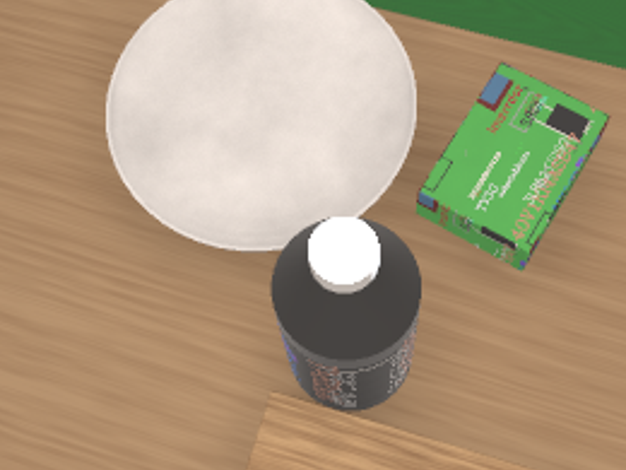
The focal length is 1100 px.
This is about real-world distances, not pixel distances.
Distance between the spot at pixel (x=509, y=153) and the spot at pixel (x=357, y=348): 0.183 m
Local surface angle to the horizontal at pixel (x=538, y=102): 0 deg
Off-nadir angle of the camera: 20 deg
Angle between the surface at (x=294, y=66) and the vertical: 90 deg
